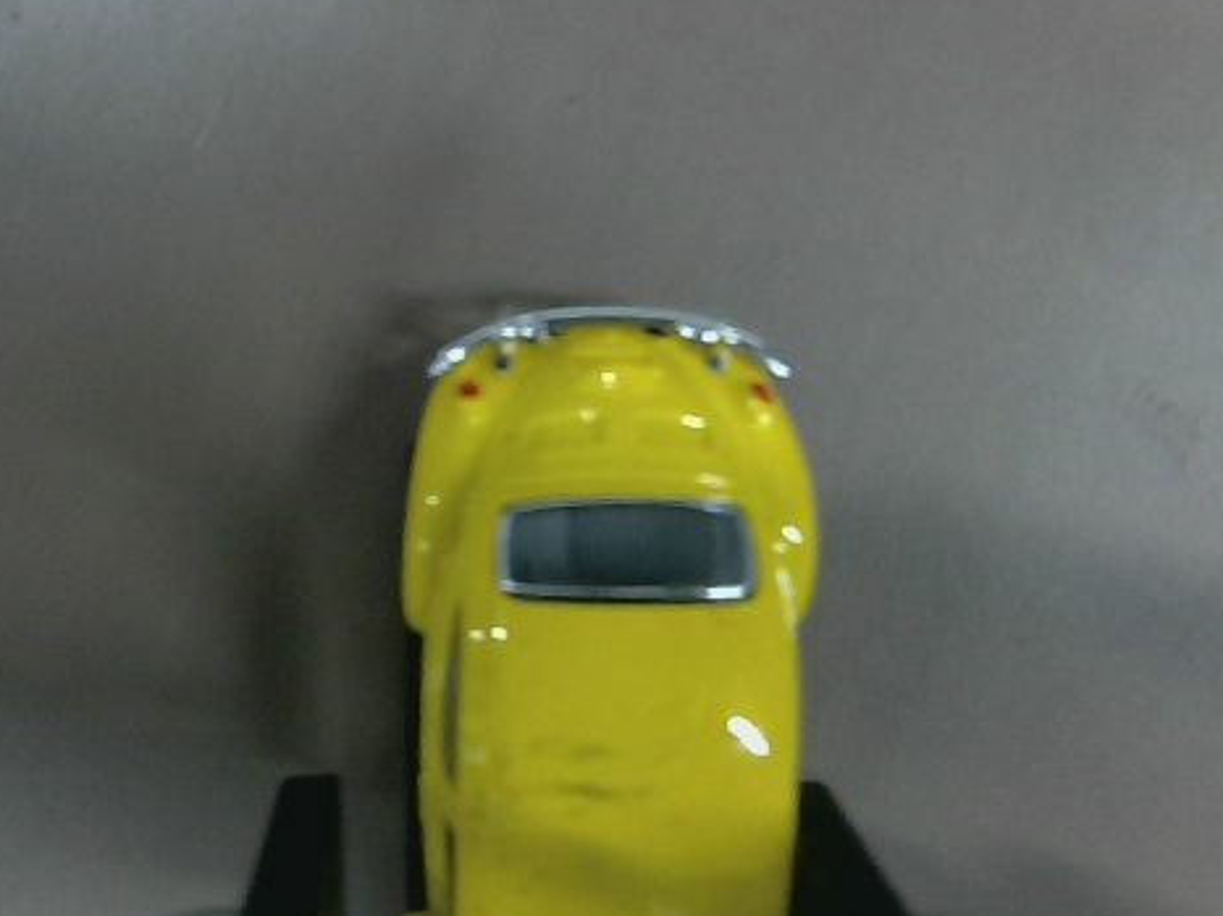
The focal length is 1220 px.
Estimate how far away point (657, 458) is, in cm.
12.3
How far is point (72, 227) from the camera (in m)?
0.153
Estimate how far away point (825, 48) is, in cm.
14.9
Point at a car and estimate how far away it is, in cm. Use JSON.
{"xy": [610, 531], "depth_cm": 12.2}
